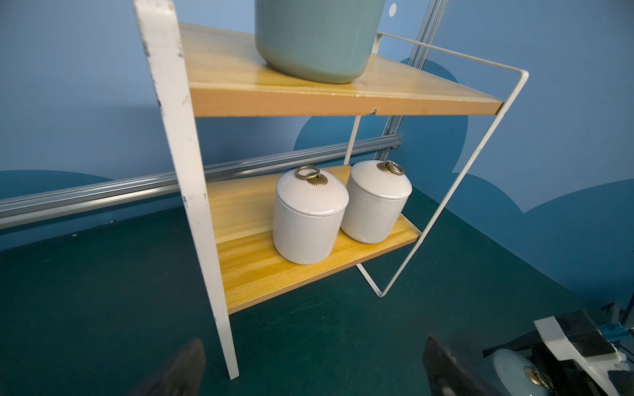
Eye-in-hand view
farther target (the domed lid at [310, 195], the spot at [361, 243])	the spot at [361, 243]
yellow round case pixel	not in this picture
